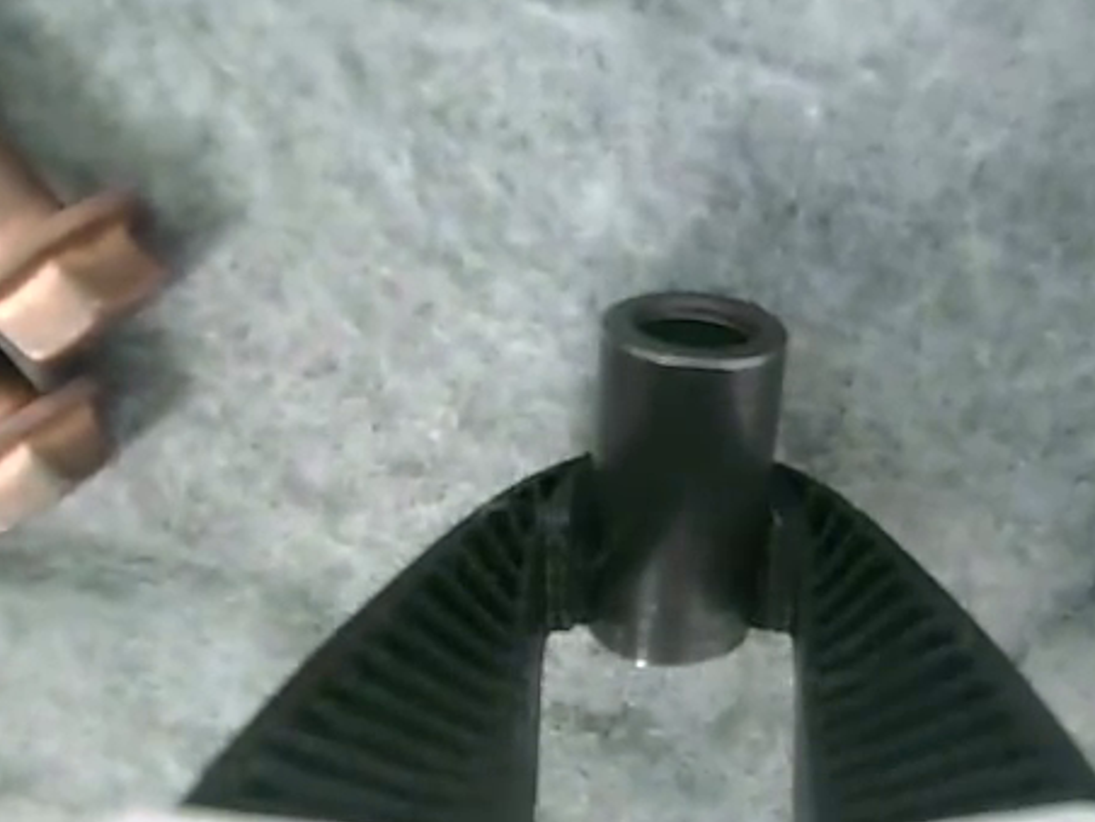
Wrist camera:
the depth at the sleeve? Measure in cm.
Close to 9.9 cm.
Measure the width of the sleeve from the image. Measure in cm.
That'd be about 1.7 cm.
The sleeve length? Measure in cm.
around 3.7 cm
